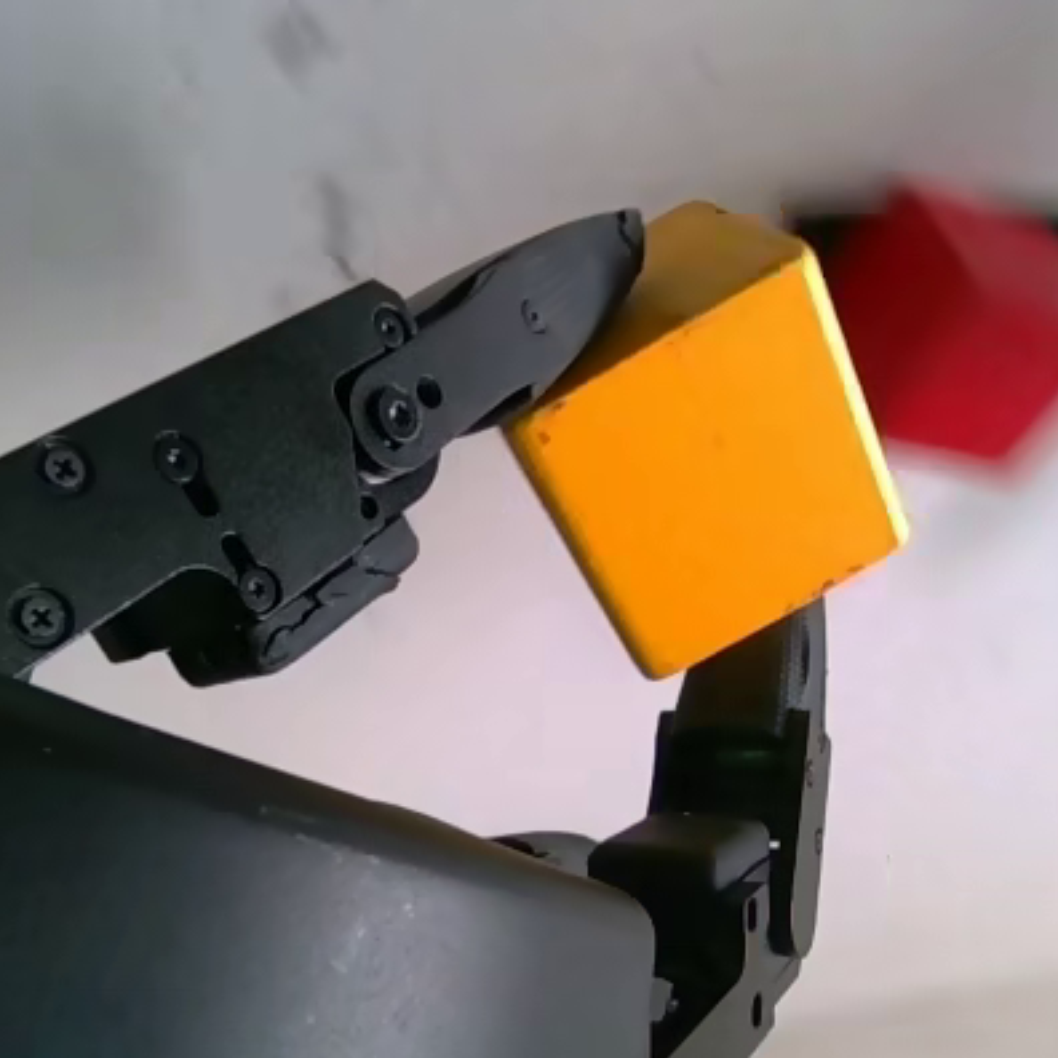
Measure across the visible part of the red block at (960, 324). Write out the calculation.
Real size: about 6.3 cm
Edge pixels: (857, 231), (1048, 405)
Size in pixels = sqrt((1048 - 857)^2 + (405 - 231)^2) = 258 px
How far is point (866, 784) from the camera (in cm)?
45.9
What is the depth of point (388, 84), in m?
0.206
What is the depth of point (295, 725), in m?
0.356
